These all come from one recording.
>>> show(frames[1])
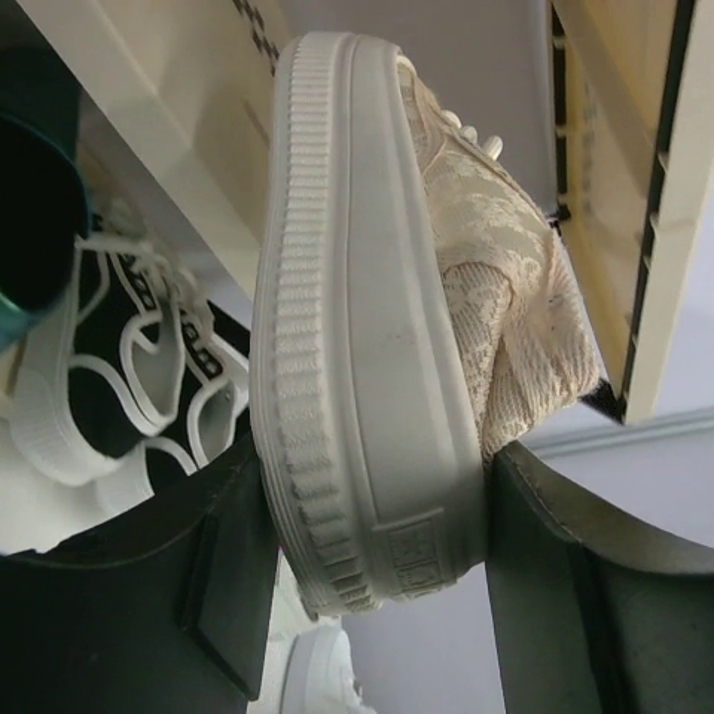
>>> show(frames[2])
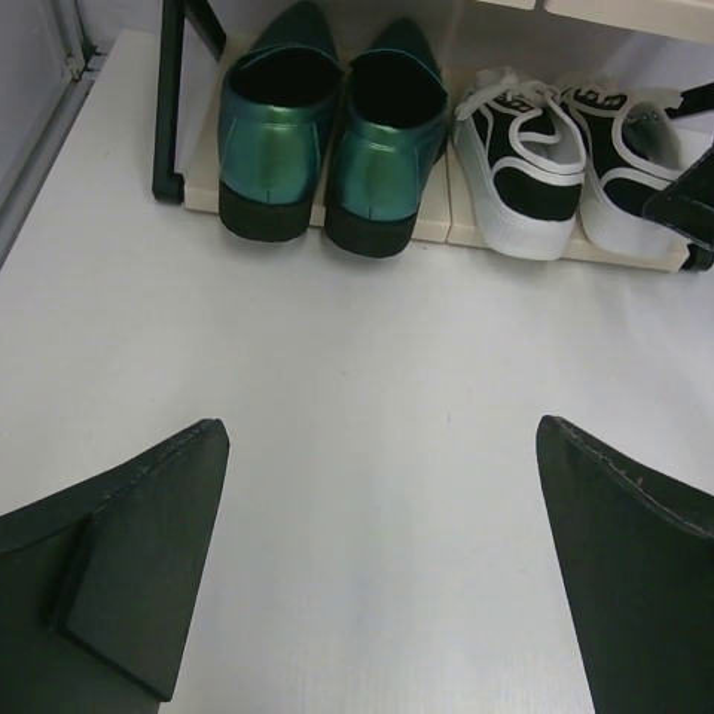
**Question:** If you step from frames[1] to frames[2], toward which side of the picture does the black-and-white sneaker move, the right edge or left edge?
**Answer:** Right edge

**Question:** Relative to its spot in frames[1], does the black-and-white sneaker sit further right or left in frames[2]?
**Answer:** Right

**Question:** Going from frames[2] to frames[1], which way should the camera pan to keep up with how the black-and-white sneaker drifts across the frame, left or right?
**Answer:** Left

